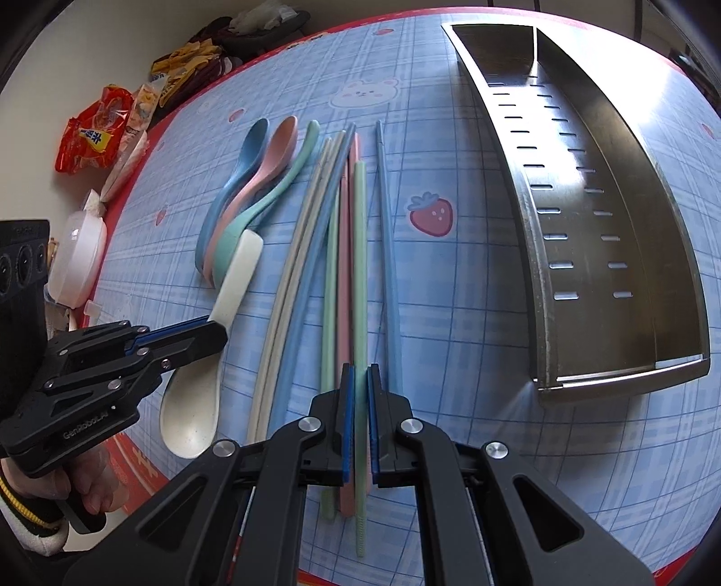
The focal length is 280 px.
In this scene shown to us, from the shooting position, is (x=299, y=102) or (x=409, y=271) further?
(x=299, y=102)

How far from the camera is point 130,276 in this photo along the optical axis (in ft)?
0.90

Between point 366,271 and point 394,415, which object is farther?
point 366,271

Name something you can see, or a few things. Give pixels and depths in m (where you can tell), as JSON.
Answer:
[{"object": "checked blue tablecloth", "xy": [451, 292], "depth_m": 0.131}, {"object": "light green chopstick", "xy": [359, 248], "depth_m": 0.149}, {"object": "long steel utensil holder", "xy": [517, 180], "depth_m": 0.090}, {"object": "white lidded container", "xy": [80, 256]}]

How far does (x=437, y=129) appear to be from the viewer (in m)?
0.16

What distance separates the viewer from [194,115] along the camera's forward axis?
14.25 inches

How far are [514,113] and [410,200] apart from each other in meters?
0.11

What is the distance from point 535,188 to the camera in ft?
0.41

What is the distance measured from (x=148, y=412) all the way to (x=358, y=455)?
0.731 feet

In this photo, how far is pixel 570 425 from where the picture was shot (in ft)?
0.30

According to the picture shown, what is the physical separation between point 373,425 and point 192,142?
0.44 meters

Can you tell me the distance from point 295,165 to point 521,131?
6.36 inches

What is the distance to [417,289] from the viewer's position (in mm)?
137

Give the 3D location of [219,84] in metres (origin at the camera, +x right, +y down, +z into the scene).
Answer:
(-0.279, -0.434, 0.378)

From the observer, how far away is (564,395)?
0.221 ft

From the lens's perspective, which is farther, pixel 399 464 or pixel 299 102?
pixel 299 102

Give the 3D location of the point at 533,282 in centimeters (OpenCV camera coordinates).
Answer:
(6.0, -0.6, 8.1)

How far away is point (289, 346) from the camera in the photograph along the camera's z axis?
15.0cm
